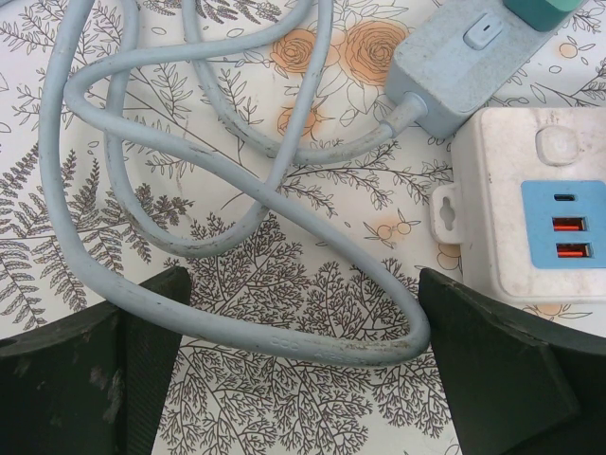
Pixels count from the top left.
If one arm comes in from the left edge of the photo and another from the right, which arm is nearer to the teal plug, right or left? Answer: right
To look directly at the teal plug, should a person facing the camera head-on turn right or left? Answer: left
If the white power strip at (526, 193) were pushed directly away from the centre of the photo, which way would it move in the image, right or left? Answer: right
